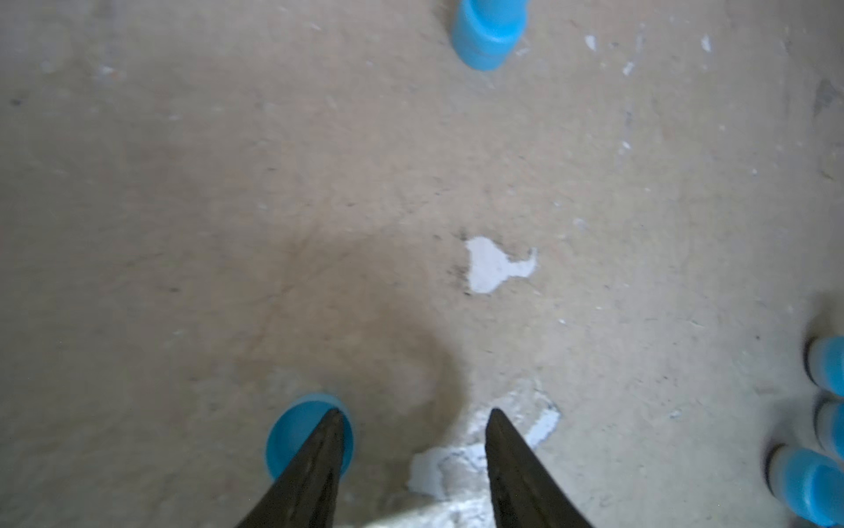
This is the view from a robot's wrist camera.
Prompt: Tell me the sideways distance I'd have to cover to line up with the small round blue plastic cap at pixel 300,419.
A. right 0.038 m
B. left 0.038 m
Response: B. left 0.038 m

